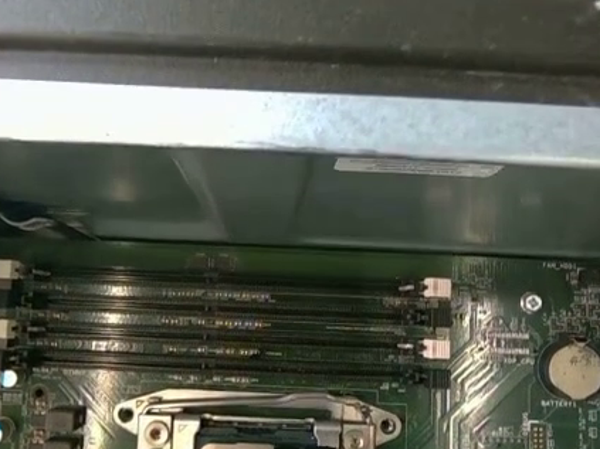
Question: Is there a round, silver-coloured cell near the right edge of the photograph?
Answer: Yes, a round, silver-coloured cell is visible near the right edge.

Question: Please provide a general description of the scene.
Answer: The photograph shows the interior of a computer or similar electronic equipment, with a printed circuit board in the lower part of the view. Long parallel slots, a metal bracket and various small components are mounted on the board. Above them are a grey metal panel bearing a pale label, a bright metal edge and a dark surface.

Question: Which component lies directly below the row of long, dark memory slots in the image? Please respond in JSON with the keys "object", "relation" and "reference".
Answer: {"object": "metal processor socket bracket", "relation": "below", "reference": "memory slots"}

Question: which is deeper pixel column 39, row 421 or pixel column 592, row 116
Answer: pixel column 39, row 421

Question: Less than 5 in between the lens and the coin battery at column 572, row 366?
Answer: No

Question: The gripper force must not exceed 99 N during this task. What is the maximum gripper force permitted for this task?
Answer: 99 N

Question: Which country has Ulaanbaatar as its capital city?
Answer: Mongolia

